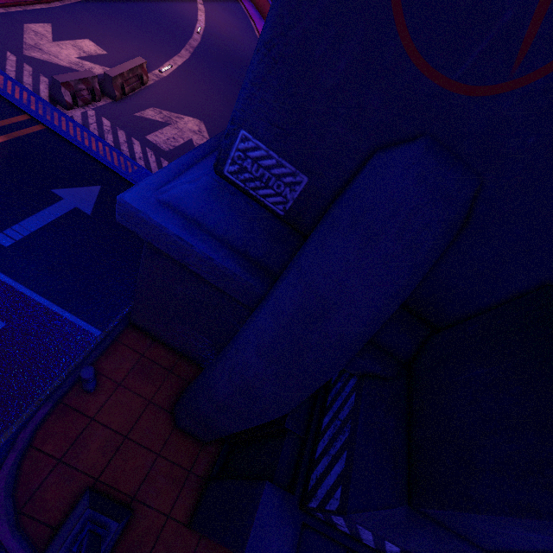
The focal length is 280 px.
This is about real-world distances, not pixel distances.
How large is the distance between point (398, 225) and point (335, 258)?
0.66m

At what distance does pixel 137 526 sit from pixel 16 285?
5267 millimetres

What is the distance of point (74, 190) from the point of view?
7.68m

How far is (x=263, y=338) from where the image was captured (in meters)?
3.02

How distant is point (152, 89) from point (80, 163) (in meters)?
6.05

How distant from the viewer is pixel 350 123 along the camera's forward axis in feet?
8.48

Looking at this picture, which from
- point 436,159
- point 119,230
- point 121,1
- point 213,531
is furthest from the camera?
point 121,1

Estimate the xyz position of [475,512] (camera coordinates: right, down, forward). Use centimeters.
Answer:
(164, 194, 227)

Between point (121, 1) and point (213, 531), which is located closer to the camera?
point (213, 531)

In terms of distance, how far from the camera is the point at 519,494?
6.91ft

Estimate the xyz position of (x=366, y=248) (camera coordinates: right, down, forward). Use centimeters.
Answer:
(86, -27, 263)

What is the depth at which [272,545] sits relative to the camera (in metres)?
3.20

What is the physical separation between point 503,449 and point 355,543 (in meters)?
2.53

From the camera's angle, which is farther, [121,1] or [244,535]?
[121,1]

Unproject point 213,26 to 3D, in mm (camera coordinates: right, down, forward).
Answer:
(-4407, -17599, 19453)

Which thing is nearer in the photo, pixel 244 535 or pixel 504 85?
pixel 504 85

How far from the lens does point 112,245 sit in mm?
7336

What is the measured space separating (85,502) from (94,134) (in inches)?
388

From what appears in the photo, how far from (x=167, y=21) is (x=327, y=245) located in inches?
837

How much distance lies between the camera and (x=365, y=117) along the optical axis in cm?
252

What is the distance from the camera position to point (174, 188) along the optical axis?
3439 millimetres

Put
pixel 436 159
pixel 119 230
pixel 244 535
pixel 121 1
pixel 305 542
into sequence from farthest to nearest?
pixel 121 1, pixel 119 230, pixel 305 542, pixel 244 535, pixel 436 159

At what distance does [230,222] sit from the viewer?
3533mm
